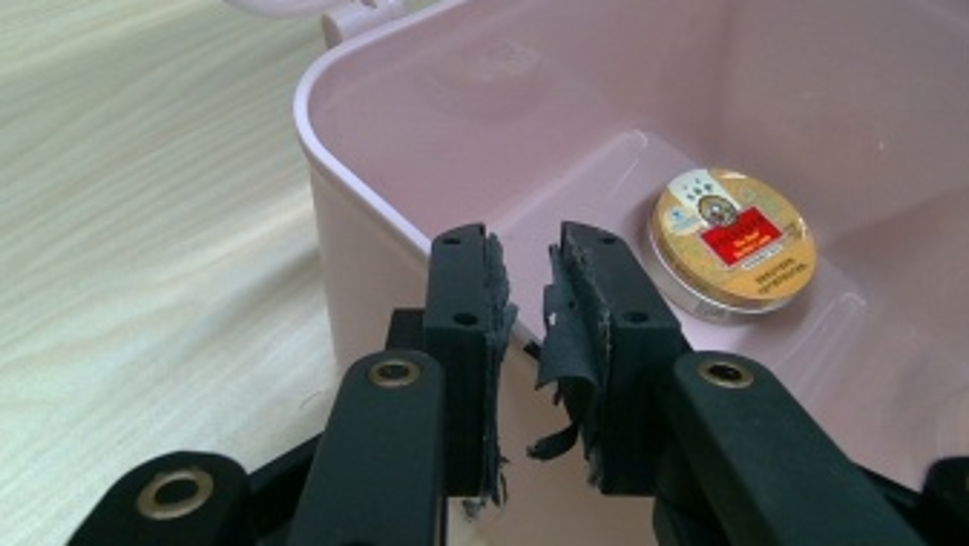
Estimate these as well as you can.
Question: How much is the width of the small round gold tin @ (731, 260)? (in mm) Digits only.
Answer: 69

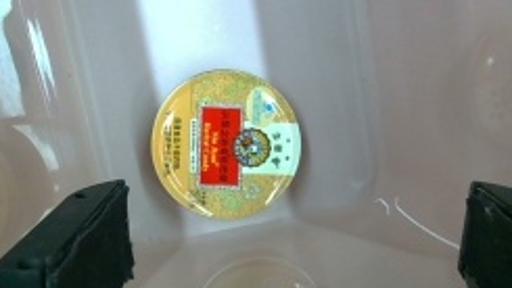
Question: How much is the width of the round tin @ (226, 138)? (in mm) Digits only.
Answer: 69

